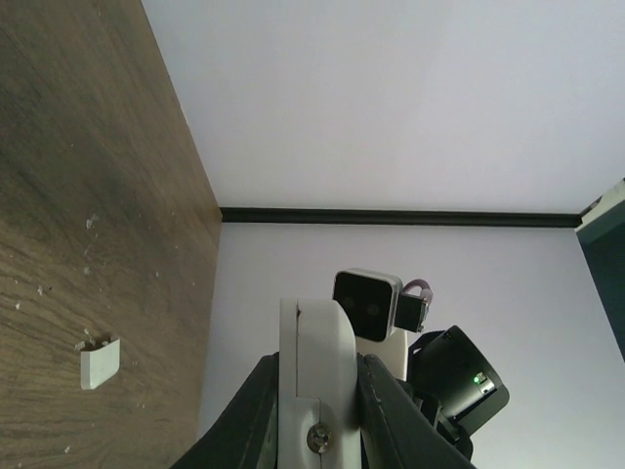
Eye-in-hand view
The range from the camera to pixel (x=332, y=270) is 934mm.
The actual distance between the remote at pixel (x=317, y=342) and pixel (x=154, y=256) is close to 476mm.
From the camera's viewpoint, the closer of the remote at pixel (x=317, y=342) and pixel (x=505, y=149) is the remote at pixel (x=317, y=342).
Pixel (x=239, y=133) sits 726mm from the camera.
From where the picture was taken, pixel (x=475, y=407) is about 297mm away.
